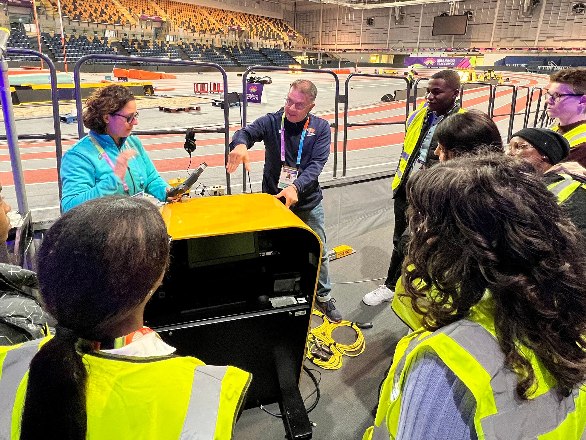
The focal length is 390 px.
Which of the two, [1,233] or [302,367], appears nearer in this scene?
[1,233]

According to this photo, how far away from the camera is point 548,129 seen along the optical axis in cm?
173

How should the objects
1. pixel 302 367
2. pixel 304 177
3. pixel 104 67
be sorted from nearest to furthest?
pixel 302 367
pixel 304 177
pixel 104 67

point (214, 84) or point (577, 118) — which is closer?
point (577, 118)

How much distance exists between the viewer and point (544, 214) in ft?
2.58

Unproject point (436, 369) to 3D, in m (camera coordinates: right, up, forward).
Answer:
(0.27, -0.28, 0.75)

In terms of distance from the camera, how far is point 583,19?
2963cm

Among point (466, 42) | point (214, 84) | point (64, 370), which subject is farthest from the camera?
point (466, 42)

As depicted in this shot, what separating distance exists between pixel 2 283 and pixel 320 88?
17311mm

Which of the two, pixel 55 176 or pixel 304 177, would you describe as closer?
pixel 304 177

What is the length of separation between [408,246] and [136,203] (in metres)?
0.62

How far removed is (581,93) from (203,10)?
1545 inches

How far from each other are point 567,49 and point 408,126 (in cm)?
3577

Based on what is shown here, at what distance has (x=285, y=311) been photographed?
1752 millimetres

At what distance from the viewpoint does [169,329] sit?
1594 millimetres

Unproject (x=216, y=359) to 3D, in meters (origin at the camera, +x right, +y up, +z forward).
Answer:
(-0.35, -0.63, 1.78)

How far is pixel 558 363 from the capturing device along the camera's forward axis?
0.79 m

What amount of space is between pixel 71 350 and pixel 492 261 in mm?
810

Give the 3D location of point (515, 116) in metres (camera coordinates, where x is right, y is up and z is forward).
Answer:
(6.30, 2.95, 11.41)

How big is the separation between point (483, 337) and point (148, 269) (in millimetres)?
681

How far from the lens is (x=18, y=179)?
106 inches

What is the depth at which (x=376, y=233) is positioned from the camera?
4300 mm

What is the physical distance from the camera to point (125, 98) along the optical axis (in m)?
2.15
